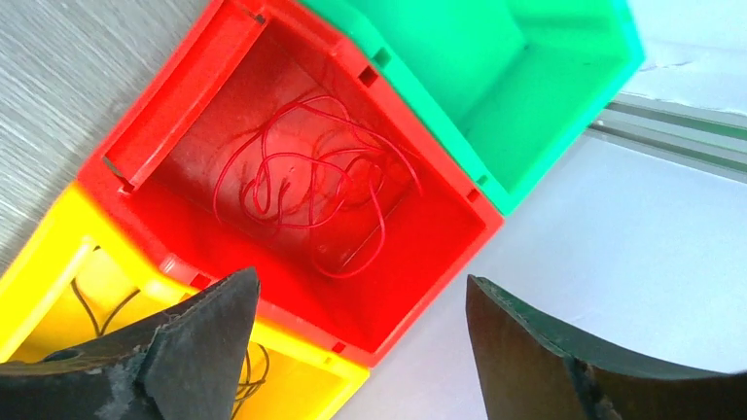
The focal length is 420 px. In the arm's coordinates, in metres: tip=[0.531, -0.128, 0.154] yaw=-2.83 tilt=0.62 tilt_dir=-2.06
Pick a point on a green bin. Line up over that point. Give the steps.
Green bin: at (507, 70)
Where the gripper would land: (263, 173)
Gap right in the image: about 0.173 m
Gap up in the image: about 0.054 m
Image right, in the arm's axes = (cos(yaw), sin(yaw)) = (cos(-2.83), sin(-2.83)) = (-0.952, -0.307)
Image up, in the arm's axes = (-sin(yaw), cos(yaw)) = (0.307, -0.952)
Move = gap right * image right + gap up * image up = 0.173 * (-0.952, -0.307) + 0.054 * (0.307, -0.952) = (-0.148, -0.105) m
New position = tip + move = (0.531, -0.128) + (-0.148, -0.105) = (0.383, -0.233) m
Distance to move = sqrt((-0.148)^2 + (-0.105)^2) = 0.181 m
Already lined up (within 0.02 m)? 0.181 >= 0.02, so no
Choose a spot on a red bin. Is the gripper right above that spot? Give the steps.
Red bin: at (269, 133)
Where the gripper would land: (263, 173)
Gap right in the image: about 0.006 m
Gap up in the image: about 0.024 m
Image right, in the arm's axes = (cos(yaw), sin(yaw)) = (cos(-2.83), sin(-2.83)) = (-0.952, -0.307)
Image up, in the arm's axes = (-sin(yaw), cos(yaw)) = (0.307, -0.952)
Move = gap right * image right + gap up * image up = 0.006 * (-0.952, -0.307) + 0.024 * (0.307, -0.952) = (0.002, -0.025) m
New position = tip + move = (0.531, -0.128) + (0.002, -0.025) = (0.533, -0.153) m
Distance to move = sqrt(0.002^2 + (-0.025)^2) = 0.025 m
Lined up (within 0.02 m)? 0.025 >= 0.02, so no
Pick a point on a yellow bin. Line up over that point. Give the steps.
Yellow bin: at (83, 258)
Where the gripper would land: (263, 173)
Gap right in the image: about -0.095 m
Gap up in the image: about -0.012 m
Image right, in the arm's axes = (cos(yaw), sin(yaw)) = (cos(-2.83), sin(-2.83)) = (-0.952, -0.307)
Image up, in the arm's axes = (-sin(yaw), cos(yaw)) = (0.307, -0.952)
Move = gap right * image right + gap up * image up = -0.095 * (-0.952, -0.307) + (-0.012) * (0.307, -0.952) = (0.087, 0.041) m
New position = tip + move = (0.531, -0.128) + (0.087, 0.041) = (0.618, -0.087) m
Distance to move = sqrt(0.087^2 + 0.041^2) = 0.096 m
Already lined up (within 0.02 m)? 0.096 >= 0.02, so no
